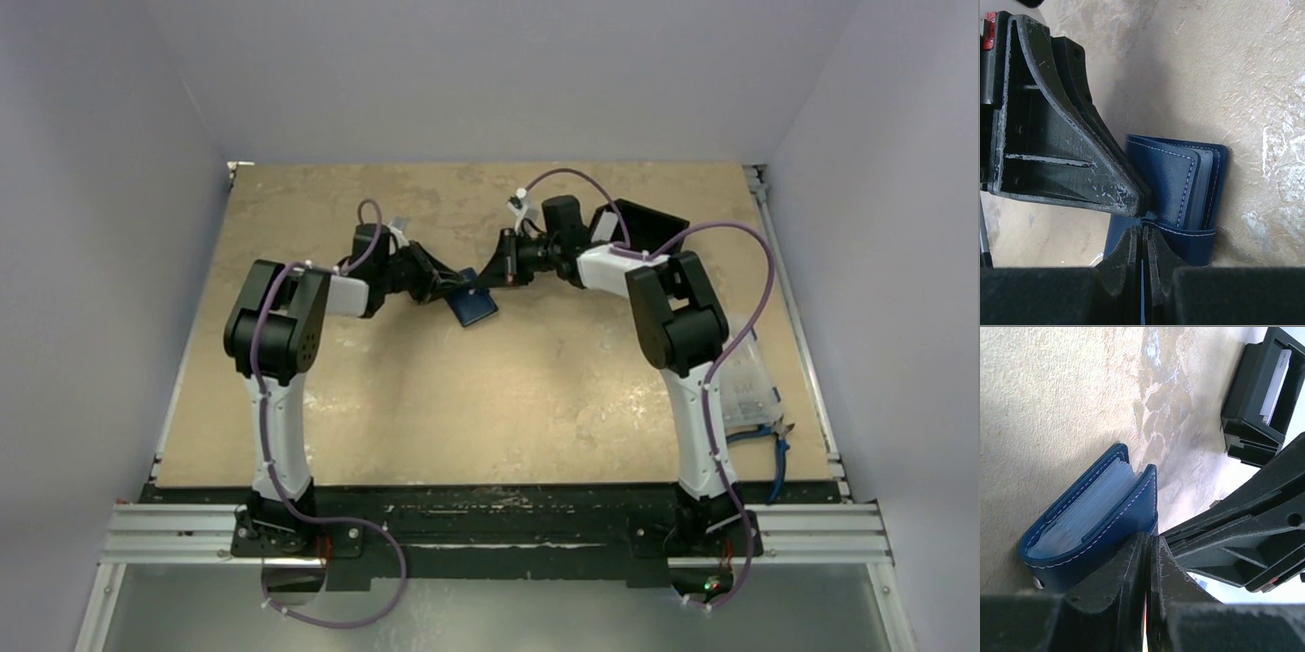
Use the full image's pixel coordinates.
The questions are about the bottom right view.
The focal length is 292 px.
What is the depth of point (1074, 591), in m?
0.078
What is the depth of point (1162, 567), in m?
0.097
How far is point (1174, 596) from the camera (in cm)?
7.3
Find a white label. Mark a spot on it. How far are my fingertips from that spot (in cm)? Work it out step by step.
Where the fingertips would meet: pixel (1146, 540), depth ≈ 14.8 cm
White label: pixel (1276, 377), depth ≈ 33.6 cm
Forward = object depth − fingertip depth = 33.6 − 14.8 = 18.8 cm
Right of the fingertips ≈ 14.0 cm
Down from the fingertips ≈ -15.7 cm
Total distance = √(forward² + right² + down²) = √(18.8² + 14.0² + (-15.7)²) = 28.2 cm
